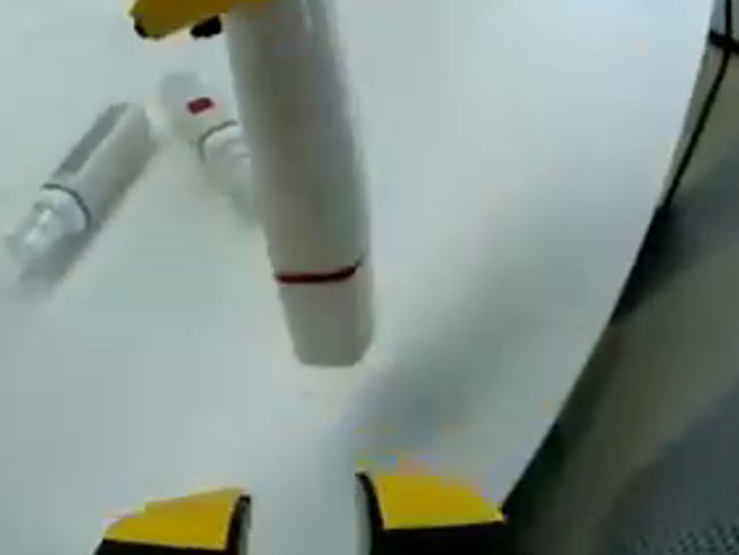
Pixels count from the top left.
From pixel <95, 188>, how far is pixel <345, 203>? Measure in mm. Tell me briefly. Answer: Estimated: 197 millimeters.
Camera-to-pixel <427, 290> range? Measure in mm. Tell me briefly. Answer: Estimated at 254 millimeters.
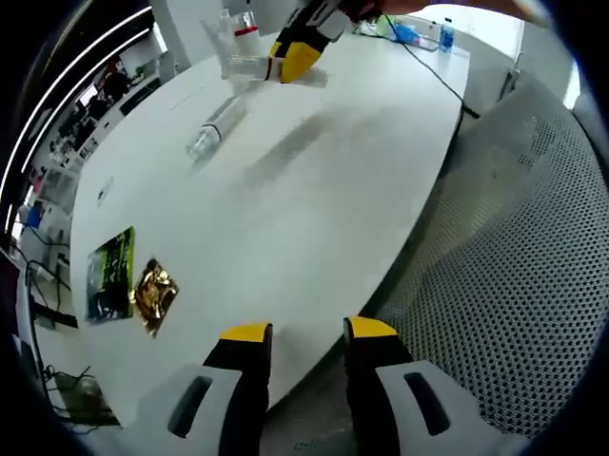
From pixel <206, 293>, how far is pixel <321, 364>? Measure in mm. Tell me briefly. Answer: Estimated: 108 millimeters.
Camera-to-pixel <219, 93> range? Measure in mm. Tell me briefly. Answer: Estimated at 336 millimeters.
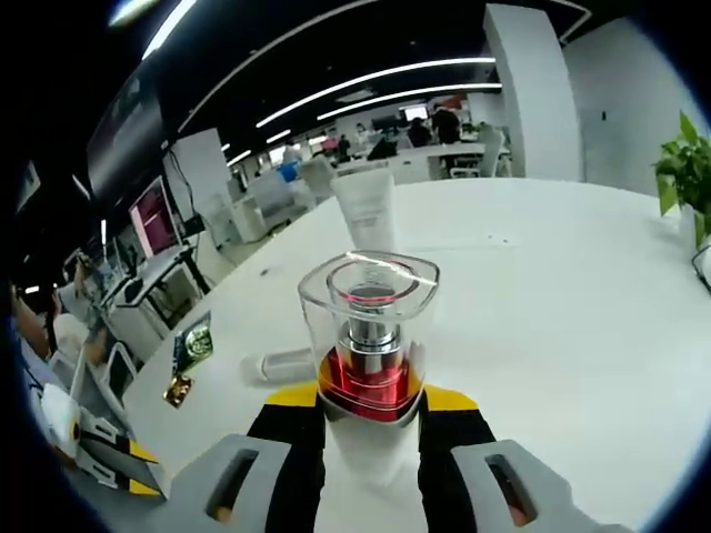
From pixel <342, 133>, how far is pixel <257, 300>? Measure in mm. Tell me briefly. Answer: Estimated: 5245 millimeters.
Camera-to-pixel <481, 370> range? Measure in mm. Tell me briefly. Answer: Estimated at 209 millimeters.
